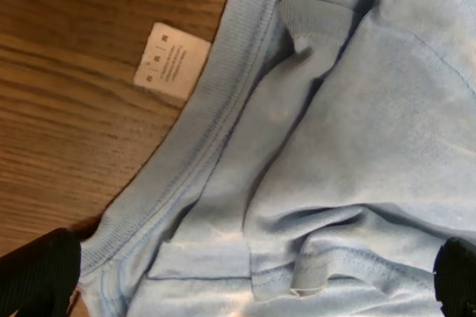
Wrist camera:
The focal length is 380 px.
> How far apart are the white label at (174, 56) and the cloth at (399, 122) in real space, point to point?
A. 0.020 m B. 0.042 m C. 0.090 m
C
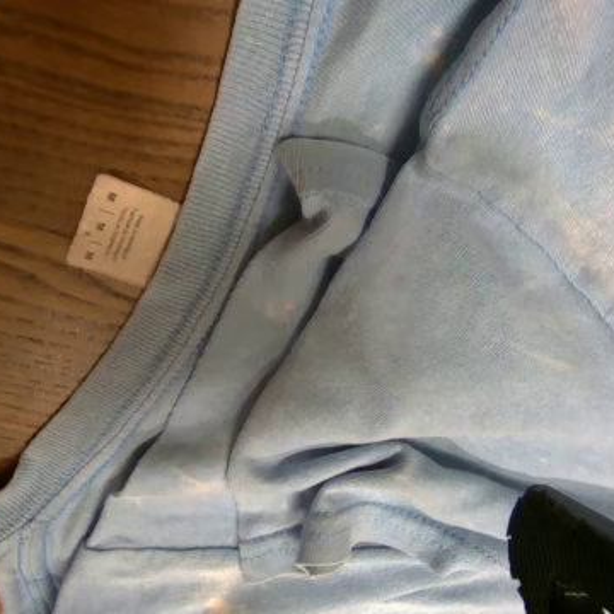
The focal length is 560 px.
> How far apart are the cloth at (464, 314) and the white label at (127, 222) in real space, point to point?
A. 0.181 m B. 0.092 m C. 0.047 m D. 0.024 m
B
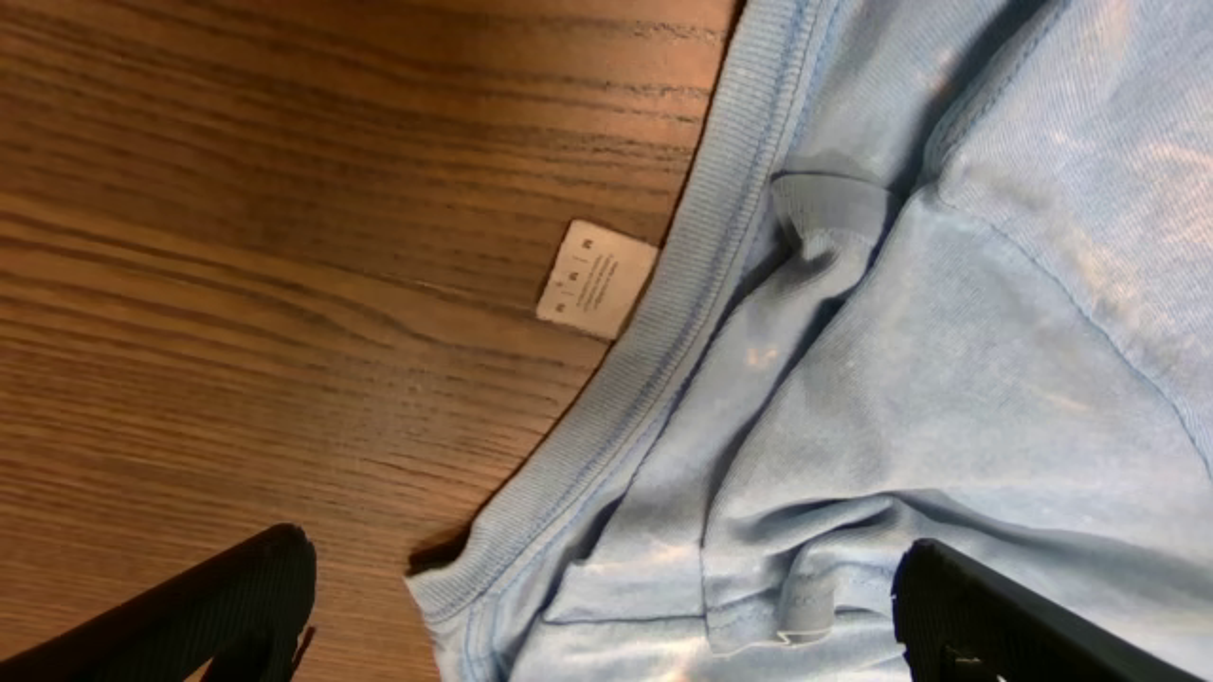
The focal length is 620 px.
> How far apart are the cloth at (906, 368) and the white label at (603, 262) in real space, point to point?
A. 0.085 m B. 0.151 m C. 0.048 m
A
